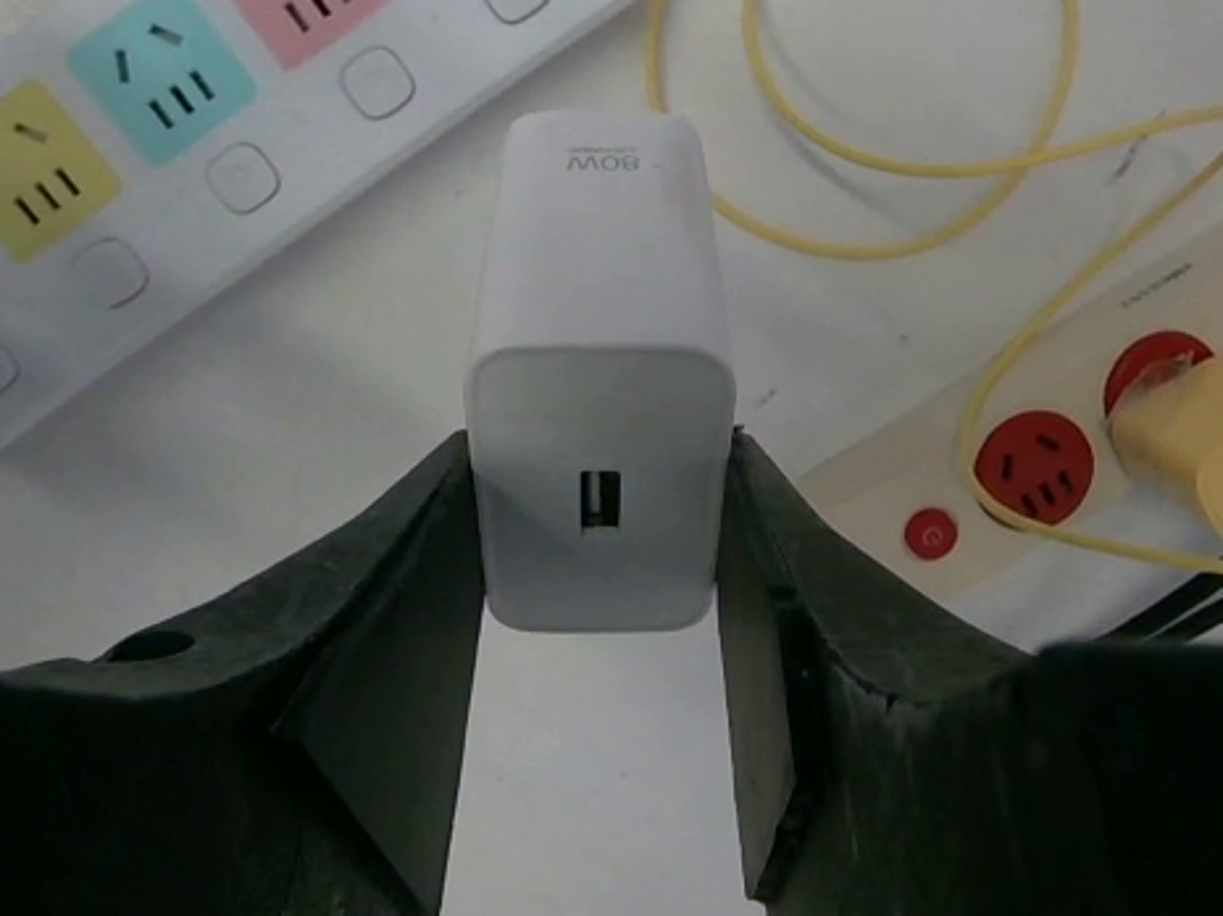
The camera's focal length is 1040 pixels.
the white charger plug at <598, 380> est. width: 30 millimetres.
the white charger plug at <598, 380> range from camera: 120 millimetres.
